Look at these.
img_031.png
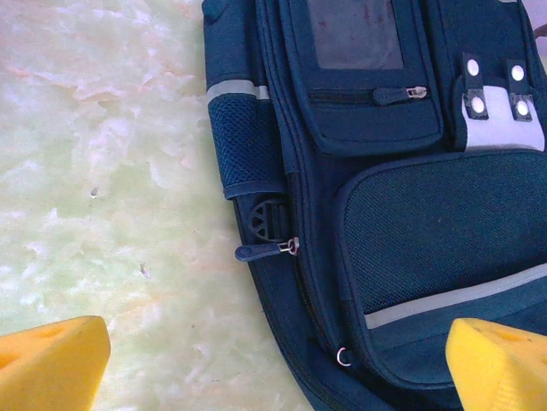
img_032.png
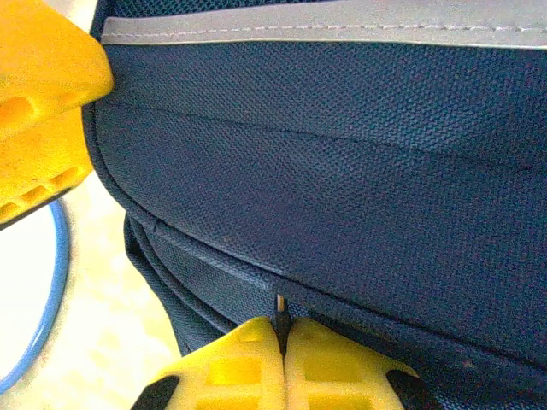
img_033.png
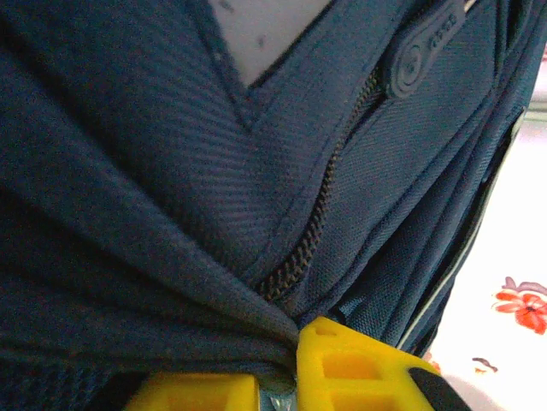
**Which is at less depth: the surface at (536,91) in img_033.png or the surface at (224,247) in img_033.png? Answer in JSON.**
{"estimate": "surface at (224,247) in img_033.png"}

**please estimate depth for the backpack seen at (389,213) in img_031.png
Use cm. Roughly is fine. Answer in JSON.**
{"estimate_cm": 25}

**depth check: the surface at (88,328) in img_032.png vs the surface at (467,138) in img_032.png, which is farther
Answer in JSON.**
{"estimate": "surface at (88,328) in img_032.png"}

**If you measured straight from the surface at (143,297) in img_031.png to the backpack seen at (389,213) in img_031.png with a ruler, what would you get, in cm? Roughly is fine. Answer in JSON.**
{"estimate_cm": 18}

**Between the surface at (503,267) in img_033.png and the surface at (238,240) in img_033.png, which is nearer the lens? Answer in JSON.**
{"estimate": "surface at (238,240) in img_033.png"}

